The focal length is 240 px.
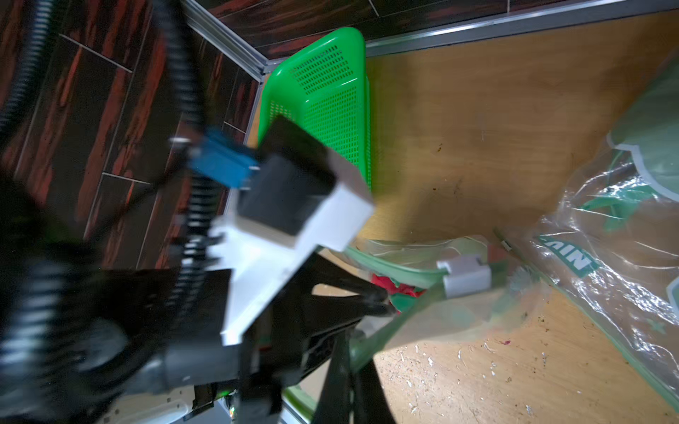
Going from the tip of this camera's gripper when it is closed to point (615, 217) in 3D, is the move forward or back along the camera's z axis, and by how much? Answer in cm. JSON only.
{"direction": "forward", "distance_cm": 15.4}

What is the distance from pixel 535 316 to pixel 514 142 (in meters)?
0.23

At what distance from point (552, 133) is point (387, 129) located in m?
0.26

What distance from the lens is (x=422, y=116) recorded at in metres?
0.44

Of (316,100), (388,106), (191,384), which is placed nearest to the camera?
(191,384)

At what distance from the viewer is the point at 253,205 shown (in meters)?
0.08

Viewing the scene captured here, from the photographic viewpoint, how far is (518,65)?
37.2 cm

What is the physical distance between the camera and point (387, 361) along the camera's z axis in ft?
1.31

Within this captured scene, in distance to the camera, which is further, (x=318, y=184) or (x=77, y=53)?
(x=77, y=53)

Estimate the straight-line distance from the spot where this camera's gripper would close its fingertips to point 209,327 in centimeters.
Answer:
6.7

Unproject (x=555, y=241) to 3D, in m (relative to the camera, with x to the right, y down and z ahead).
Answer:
(0.255, 0.036, 0.285)

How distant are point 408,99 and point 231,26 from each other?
1.790 feet

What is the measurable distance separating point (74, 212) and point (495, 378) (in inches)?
33.87

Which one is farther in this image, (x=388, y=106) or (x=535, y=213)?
(x=388, y=106)

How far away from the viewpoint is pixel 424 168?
1.389ft

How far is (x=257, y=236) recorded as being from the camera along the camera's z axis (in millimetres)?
83

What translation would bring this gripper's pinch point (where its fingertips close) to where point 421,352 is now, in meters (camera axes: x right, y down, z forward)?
(0.121, 0.160, 0.280)

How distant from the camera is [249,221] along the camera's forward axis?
83 millimetres

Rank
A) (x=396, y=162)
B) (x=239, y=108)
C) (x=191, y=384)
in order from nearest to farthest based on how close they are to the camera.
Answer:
(x=191, y=384) → (x=396, y=162) → (x=239, y=108)

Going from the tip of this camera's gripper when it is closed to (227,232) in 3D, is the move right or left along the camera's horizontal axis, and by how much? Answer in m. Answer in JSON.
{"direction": "left", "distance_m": 0.044}

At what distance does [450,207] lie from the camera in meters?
0.39

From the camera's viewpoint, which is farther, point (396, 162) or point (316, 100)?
point (316, 100)

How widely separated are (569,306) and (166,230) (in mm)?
884

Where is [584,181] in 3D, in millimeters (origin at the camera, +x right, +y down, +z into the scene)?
(266, -30, 262)

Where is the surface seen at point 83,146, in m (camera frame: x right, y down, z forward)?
(-0.572, -0.130, 0.521)

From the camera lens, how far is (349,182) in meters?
0.09

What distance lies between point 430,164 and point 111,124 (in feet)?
2.34
